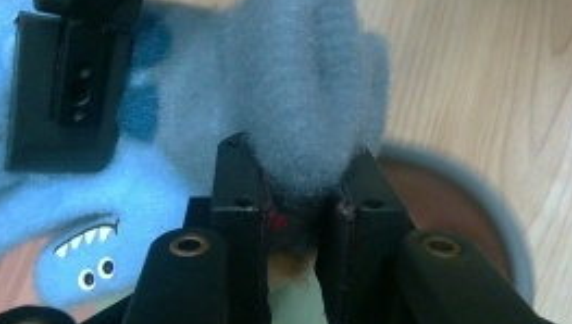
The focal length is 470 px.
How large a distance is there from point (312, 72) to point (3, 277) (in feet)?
0.88

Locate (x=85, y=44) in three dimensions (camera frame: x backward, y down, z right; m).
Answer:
(-0.102, -0.026, -0.045)

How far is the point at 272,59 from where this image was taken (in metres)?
0.09

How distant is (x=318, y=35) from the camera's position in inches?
3.56

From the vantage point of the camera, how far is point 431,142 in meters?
0.23

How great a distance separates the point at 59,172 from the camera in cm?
11.5

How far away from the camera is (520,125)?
22.4 centimetres

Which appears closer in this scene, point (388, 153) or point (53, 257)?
point (53, 257)

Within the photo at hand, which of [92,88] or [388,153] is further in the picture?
[388,153]

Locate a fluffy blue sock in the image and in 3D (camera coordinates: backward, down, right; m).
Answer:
(155, 196), at (-0.102, 0.008, -0.029)

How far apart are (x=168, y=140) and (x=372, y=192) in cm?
4.7

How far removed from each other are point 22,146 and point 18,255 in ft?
0.67

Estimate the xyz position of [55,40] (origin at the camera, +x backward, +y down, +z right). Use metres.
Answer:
(-0.101, -0.027, -0.052)

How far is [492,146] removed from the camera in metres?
0.22

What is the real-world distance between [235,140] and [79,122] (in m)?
0.04

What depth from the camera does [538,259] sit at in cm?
20.6

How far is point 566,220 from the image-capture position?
0.681 ft

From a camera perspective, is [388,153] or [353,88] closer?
[353,88]
